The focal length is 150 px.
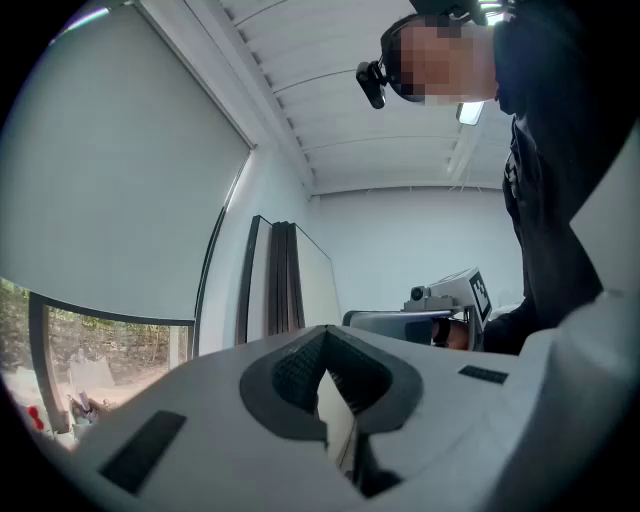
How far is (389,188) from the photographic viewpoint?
6.015 feet

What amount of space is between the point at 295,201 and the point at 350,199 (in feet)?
2.51

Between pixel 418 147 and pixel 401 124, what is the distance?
35.4cm

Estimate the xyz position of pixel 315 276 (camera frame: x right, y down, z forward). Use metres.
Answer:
(-0.048, 0.174, 1.227)

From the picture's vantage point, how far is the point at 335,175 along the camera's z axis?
1837 mm

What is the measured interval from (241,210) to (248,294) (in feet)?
1.90

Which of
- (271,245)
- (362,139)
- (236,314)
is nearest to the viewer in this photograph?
(236,314)

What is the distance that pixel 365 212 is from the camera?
72.09 inches

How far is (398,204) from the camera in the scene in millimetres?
1740

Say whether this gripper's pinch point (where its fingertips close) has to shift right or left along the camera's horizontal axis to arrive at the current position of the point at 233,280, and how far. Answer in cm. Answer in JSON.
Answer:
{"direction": "left", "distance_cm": 53.3}

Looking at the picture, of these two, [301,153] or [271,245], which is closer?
[271,245]

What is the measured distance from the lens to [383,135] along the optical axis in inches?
48.48

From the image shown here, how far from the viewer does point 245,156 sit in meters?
1.13

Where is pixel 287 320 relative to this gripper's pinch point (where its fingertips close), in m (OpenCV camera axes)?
(-0.200, 0.317, 0.694)

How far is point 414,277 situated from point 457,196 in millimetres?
1319

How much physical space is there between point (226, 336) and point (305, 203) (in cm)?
166.4

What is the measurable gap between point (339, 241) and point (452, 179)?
5.532ft

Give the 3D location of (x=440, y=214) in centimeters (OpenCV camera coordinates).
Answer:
(147.4, -50.7, 155.1)

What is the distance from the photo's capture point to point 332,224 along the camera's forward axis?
1.91m

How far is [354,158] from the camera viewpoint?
1.56 meters

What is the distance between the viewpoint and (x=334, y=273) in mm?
1711

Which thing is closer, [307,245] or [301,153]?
[307,245]

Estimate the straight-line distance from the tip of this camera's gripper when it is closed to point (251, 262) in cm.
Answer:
87.4

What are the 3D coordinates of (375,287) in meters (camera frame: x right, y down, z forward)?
(0.580, 0.346, 1.545)

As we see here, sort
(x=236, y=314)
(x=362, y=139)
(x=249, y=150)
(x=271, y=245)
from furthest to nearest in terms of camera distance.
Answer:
(x=362, y=139)
(x=249, y=150)
(x=271, y=245)
(x=236, y=314)

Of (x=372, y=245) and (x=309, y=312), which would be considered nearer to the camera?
(x=309, y=312)

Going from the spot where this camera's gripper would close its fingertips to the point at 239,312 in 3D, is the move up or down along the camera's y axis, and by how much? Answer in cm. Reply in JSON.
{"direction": "down", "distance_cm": 28.0}
